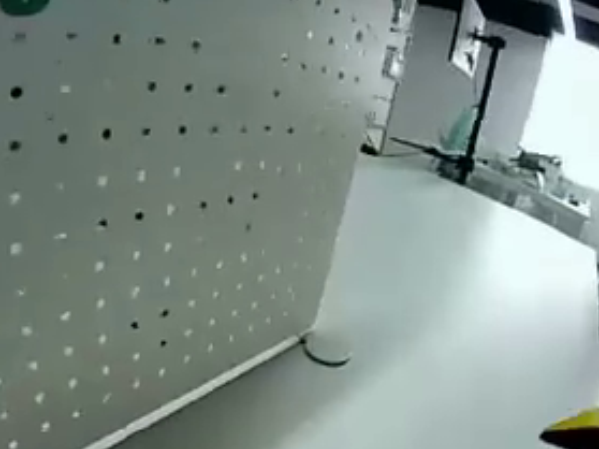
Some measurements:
Q1. Which is at a greater distance from the camera, the point at x=217, y=97 or the point at x=389, y=286? Use a full sentence.
A1. Out of the point at x=217, y=97 and the point at x=389, y=286, the one further from the camera is the point at x=389, y=286.

Q2. Report the point-to-point distance between the point at x=580, y=441 and the point at x=462, y=310. Use a full sentence.
A2. The Euclidean distance from the point at x=580, y=441 to the point at x=462, y=310 measures 467 mm.

Q3. At what distance from the camera does the point at x=209, y=355 appear? Use a full sentence.
A3. From the look of it, the point at x=209, y=355 is 364 mm from the camera.

